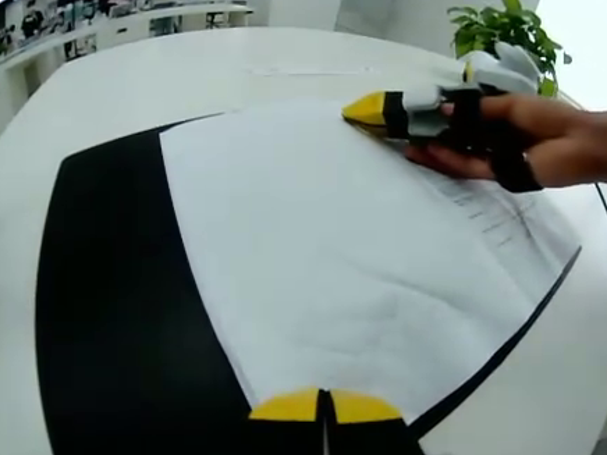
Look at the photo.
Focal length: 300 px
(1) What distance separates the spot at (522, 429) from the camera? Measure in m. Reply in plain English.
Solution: Relative to the camera, the spot at (522, 429) sits at a depth of 0.102 m.
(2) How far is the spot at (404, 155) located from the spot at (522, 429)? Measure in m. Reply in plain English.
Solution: The spot at (404, 155) and the spot at (522, 429) are 0.245 m apart.
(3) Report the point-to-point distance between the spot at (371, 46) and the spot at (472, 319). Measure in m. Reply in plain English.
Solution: A straight line from the spot at (371, 46) to the spot at (472, 319) would be 0.930 m long.
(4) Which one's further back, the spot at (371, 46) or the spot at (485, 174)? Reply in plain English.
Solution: From the camera's viewpoint, the farther of the spot at (371, 46) and the spot at (485, 174) is the spot at (371, 46).
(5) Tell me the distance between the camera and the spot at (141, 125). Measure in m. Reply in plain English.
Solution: The photo places the spot at (141, 125) at a depth of 0.265 m.
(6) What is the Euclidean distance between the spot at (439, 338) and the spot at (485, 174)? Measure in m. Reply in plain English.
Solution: The distance of the spot at (439, 338) from the spot at (485, 174) is about 0.147 m.
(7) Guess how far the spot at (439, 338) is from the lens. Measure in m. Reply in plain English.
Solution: The spot at (439, 338) is at a depth of 0.135 m.
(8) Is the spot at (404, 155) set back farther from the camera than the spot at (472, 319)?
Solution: Yes
